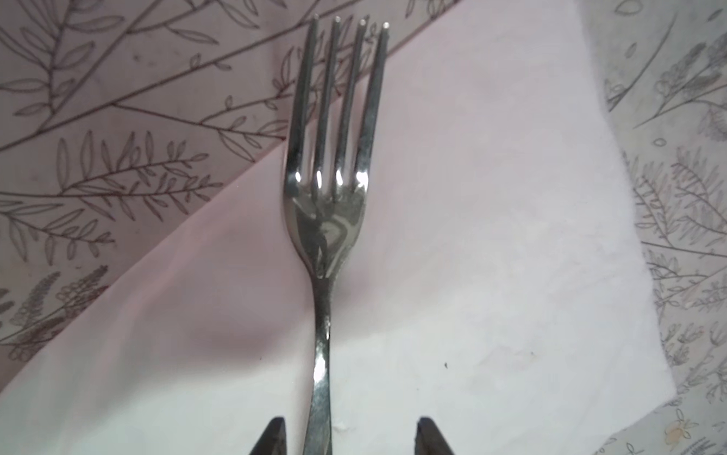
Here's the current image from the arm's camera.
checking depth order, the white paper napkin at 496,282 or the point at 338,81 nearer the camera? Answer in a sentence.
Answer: The point at 338,81 is nearer.
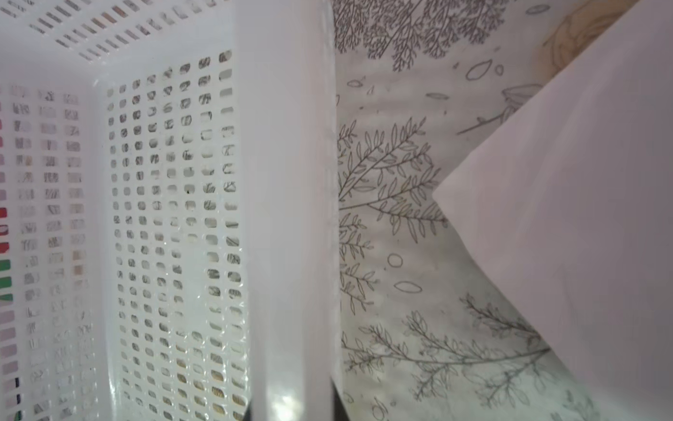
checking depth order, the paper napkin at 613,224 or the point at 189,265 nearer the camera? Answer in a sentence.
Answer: The paper napkin at 613,224 is nearer.
